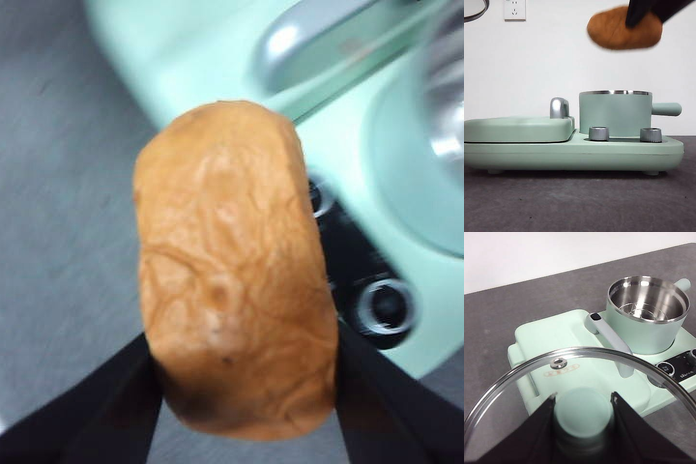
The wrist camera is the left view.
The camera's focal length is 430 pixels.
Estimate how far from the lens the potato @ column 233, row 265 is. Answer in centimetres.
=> 10.0cm
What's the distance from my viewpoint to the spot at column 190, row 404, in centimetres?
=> 10.2cm
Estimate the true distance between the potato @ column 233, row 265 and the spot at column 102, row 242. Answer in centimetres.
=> 26.0cm
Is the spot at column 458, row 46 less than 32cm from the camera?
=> yes
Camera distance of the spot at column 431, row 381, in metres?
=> 0.323m
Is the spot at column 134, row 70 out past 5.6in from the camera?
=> yes
